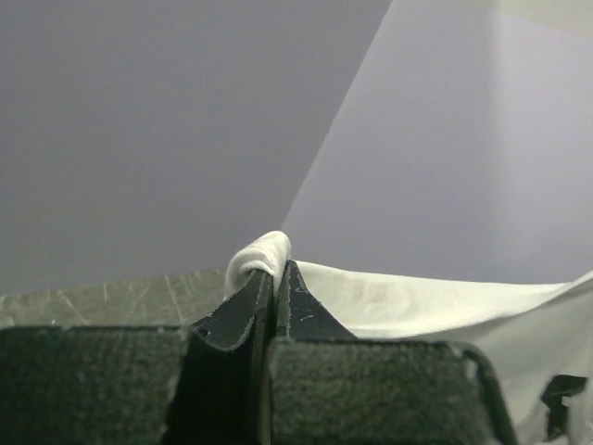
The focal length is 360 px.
sensor-to-point (x=425, y=32) distance: 86.6cm
closer to camera (point (x=546, y=92) vs point (x=333, y=319)): point (x=333, y=319)
which farther point (x=295, y=319) or point (x=509, y=202): point (x=509, y=202)
camera-nearest of point (x=583, y=157) and point (x=435, y=255): point (x=583, y=157)
3D dist point (x=435, y=255) to point (x=425, y=32): 53.5cm
3D dist point (x=295, y=319) to point (x=583, y=157): 82.6cm
Euclidean distance point (x=546, y=92) to point (x=333, y=319): 85.2cm
